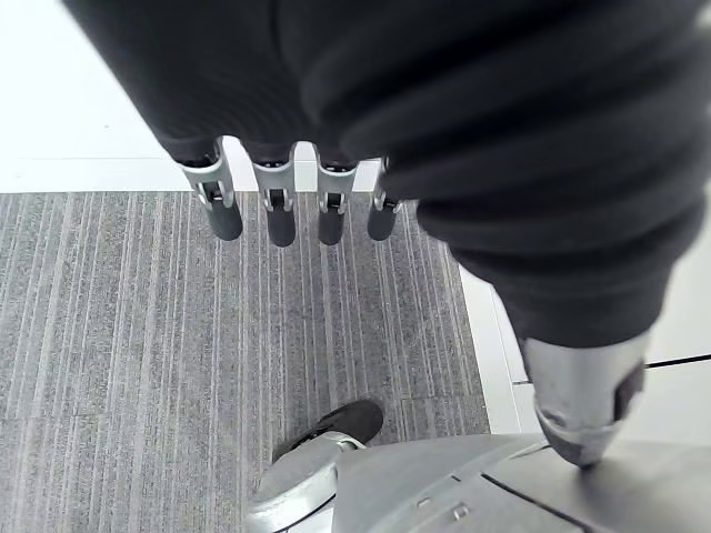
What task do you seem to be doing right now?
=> No clear task is visible; my hand is held open above the floor and isn't holding anything that I can see.
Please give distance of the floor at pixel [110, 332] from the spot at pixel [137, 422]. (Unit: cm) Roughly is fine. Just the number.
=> 16
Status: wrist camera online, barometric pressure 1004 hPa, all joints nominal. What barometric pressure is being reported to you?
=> 1004 hPa
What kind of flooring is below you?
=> Grey striped carpet
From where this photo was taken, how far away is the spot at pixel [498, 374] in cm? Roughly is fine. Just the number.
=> 56
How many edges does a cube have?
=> Twelve edges
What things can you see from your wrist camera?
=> I can see my dark hand with grey-tipped fingers, a striped grey carpet, white surfaces, a silvery robot body part and a dark, shoe-like foot.
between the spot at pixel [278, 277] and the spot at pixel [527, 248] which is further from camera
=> spot at pixel [278, 277]
